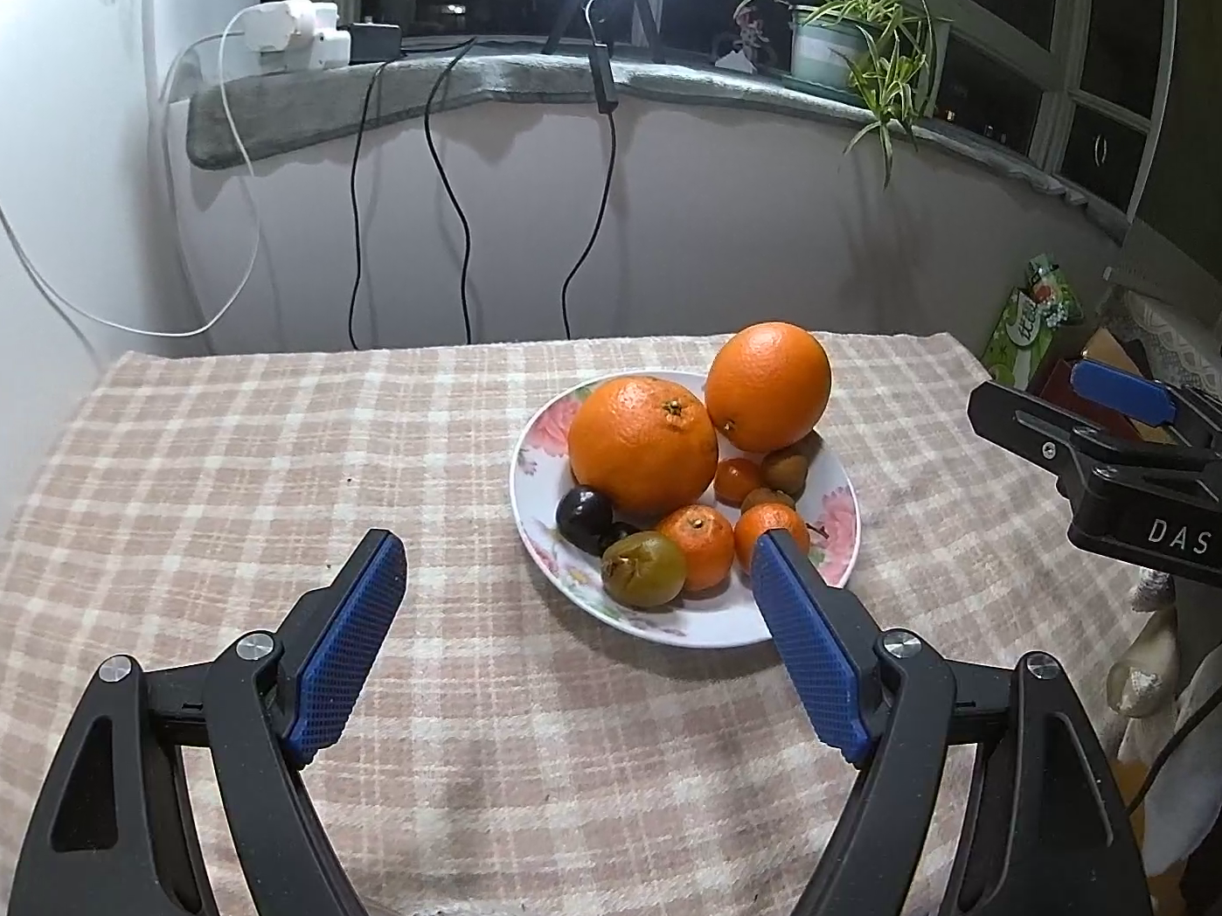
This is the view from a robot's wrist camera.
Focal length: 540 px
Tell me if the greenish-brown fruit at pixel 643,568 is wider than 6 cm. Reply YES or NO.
NO.
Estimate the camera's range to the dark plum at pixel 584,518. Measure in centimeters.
Its depth is about 23.1 cm.
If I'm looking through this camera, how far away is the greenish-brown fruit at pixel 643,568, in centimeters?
It's roughly 20.0 cm from the lens.
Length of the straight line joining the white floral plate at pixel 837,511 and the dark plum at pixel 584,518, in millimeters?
It's about 131 mm.
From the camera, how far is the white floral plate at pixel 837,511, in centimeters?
Maybe 24.7 cm.
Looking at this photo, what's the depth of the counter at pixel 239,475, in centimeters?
I'd say 26.8 cm.
